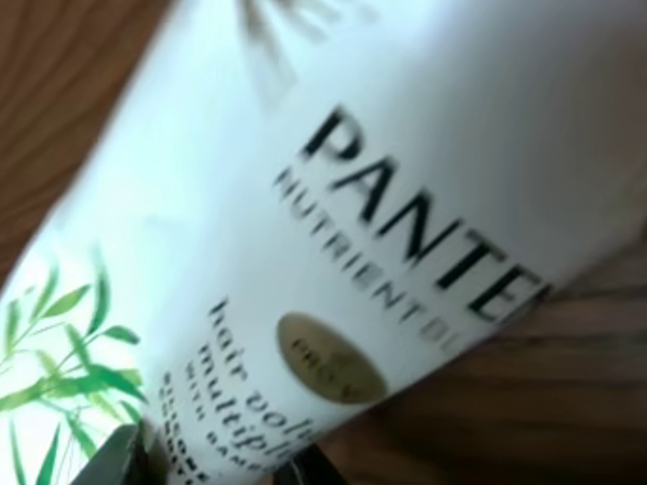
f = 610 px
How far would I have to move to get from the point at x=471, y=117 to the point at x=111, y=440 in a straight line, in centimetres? About 6.3 centimetres.
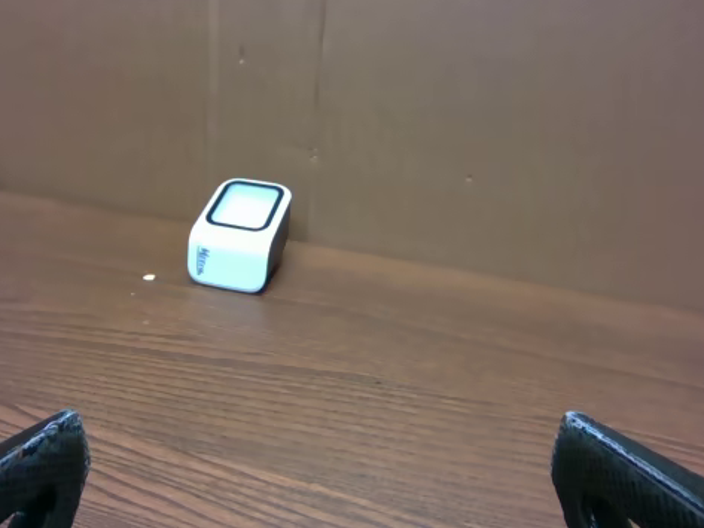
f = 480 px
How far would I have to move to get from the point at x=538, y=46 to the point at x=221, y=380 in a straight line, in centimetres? About 47.0 centimetres.
